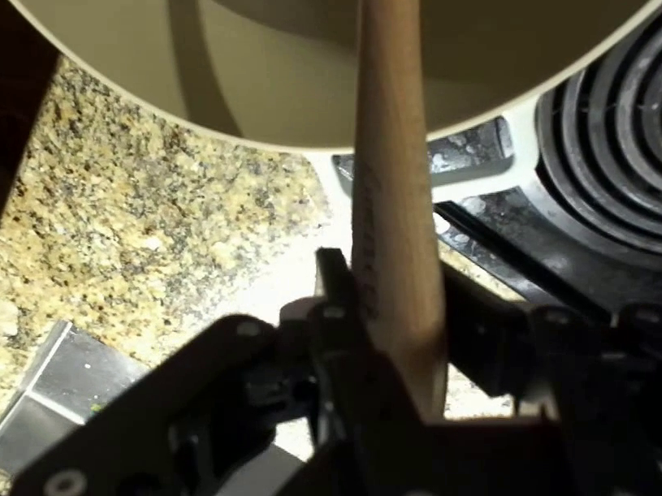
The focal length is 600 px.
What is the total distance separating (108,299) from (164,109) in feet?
1.355

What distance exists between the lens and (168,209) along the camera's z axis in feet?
1.598

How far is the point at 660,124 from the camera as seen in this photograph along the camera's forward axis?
303 mm

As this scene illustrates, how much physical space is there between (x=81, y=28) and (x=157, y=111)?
0.043 meters

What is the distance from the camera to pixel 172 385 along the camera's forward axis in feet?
0.332

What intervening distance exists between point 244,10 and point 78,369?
876mm

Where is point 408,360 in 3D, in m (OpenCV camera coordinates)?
(0.018, 0.026, 0.139)

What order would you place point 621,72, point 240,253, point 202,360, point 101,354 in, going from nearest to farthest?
point 202,360 → point 621,72 → point 240,253 → point 101,354

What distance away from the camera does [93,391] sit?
1013 millimetres

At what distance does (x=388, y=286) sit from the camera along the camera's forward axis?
14.3 centimetres

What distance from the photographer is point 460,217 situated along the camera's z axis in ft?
1.217

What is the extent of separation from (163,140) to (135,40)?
22.0 cm

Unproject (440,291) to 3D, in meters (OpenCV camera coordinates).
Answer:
(0.026, 0.010, 0.147)

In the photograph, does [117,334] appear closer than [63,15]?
No

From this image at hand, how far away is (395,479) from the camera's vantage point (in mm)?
77

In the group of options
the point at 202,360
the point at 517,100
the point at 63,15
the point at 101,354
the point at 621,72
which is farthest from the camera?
the point at 101,354

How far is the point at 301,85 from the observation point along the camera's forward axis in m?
0.238

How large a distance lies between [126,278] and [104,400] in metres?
0.565

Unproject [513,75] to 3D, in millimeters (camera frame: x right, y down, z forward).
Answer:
(59, -56, 197)

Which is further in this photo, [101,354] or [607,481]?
[101,354]

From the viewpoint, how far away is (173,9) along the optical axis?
0.811 ft

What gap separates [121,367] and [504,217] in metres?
0.761

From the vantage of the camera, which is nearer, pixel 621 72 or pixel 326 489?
pixel 326 489
